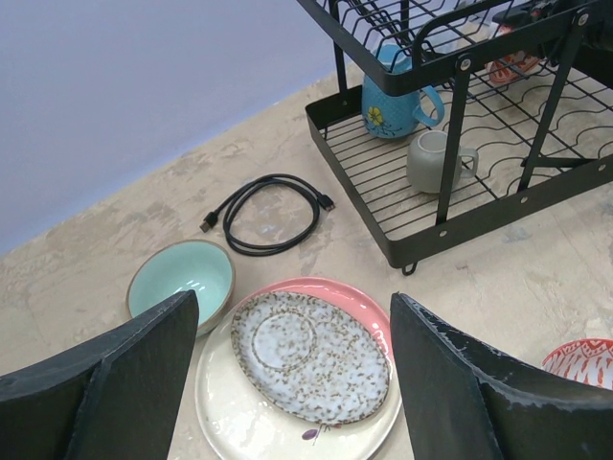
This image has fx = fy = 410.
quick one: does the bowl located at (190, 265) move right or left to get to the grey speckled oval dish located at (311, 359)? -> Right.
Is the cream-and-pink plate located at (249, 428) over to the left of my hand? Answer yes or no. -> Yes.
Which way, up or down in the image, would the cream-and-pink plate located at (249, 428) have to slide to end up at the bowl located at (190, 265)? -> Up.
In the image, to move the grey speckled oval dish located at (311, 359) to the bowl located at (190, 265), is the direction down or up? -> Up.
